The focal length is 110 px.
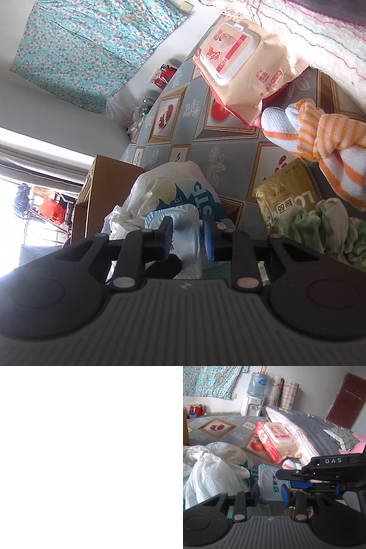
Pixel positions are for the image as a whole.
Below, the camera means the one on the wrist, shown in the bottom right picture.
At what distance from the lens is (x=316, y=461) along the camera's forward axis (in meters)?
0.147

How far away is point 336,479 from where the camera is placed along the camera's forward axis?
152mm

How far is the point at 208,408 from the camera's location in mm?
1381

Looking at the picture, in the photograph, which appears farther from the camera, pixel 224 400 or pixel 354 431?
pixel 354 431

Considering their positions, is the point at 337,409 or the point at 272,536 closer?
the point at 272,536

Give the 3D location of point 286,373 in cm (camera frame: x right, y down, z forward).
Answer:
(21.6, -143.7, 135.6)

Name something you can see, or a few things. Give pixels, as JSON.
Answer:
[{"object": "crumpled plastic bag", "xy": [203, 467]}, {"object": "white milk pouch", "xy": [269, 481]}]

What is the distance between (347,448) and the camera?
1.687ft

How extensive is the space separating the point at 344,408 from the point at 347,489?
8.880ft

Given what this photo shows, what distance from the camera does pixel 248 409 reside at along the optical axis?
1.424 metres

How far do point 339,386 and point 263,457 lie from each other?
293.7 centimetres

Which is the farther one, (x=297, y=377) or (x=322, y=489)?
(x=297, y=377)

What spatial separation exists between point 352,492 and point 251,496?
16.8cm

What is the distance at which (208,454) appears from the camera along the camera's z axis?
0.139m

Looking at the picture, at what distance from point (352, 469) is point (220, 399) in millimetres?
1869

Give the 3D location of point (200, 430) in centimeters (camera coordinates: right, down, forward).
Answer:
(-27.6, -10.5, 31.7)

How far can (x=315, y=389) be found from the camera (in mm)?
1780

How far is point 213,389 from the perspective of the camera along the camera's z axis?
119.3cm
